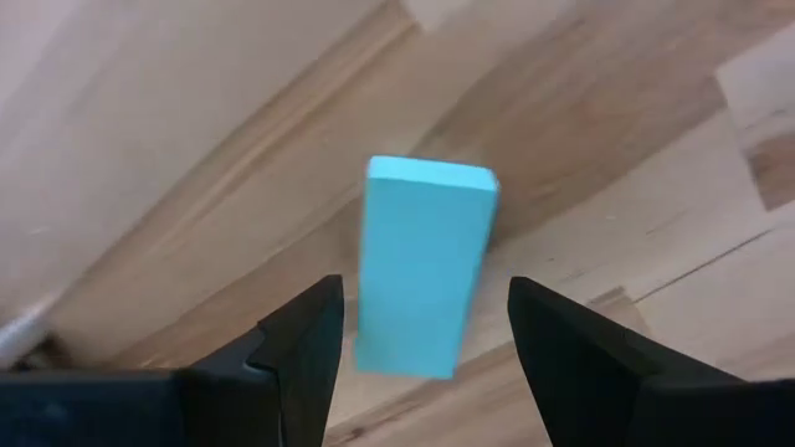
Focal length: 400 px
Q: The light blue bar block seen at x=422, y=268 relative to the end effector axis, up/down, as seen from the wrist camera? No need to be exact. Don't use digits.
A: up: eleven millimetres
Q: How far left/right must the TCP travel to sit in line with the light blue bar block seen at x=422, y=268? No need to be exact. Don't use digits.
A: left: four millimetres
